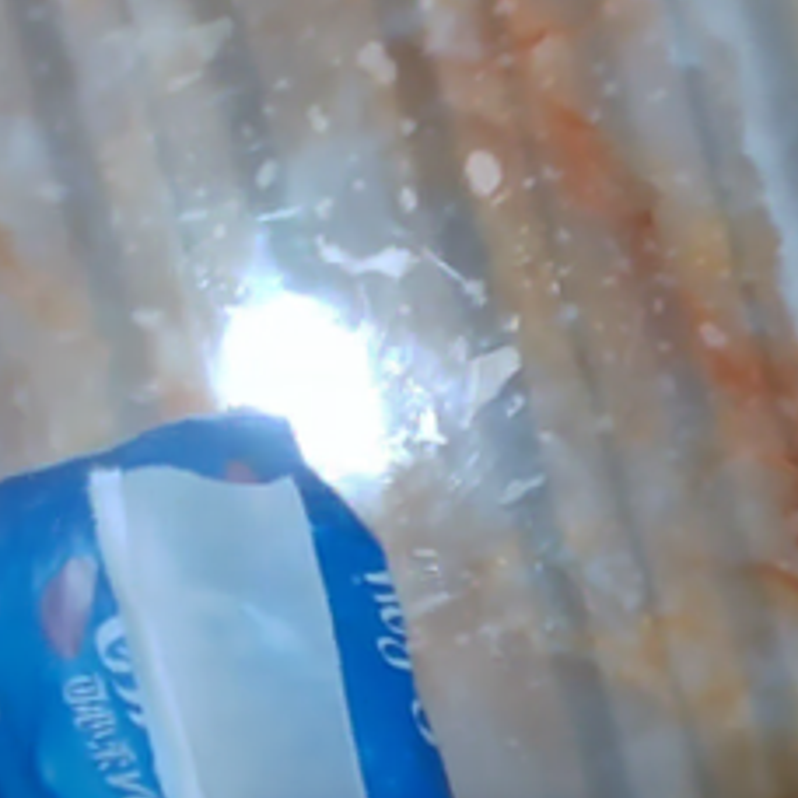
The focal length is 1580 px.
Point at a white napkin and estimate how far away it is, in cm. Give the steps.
Location: (243, 712)
Edge pixels: (151, 726), (341, 679)
Size in pixels = √((341 − 151)² + (726 − 679)²) = 196 px
Real size ≈ 4.2 cm
Distance from the camera = focal length × real size / size in pixels = 1580 × 4.2 / 196 = 33.9 cm
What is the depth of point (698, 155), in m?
0.408
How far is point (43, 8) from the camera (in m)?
0.406
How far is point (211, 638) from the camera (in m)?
0.338
